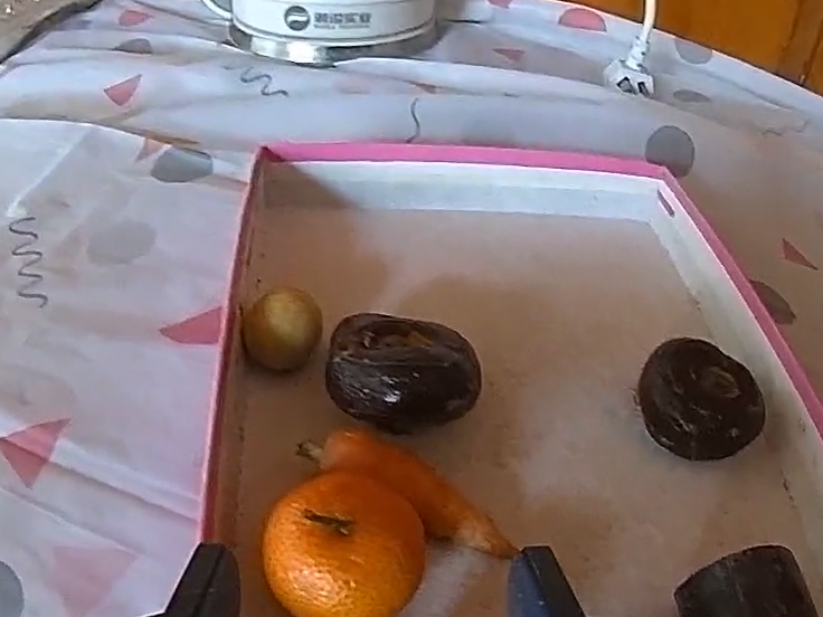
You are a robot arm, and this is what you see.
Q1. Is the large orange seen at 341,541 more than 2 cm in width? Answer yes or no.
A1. Yes.

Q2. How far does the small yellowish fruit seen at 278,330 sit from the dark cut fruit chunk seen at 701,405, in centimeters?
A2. 13.4 cm.

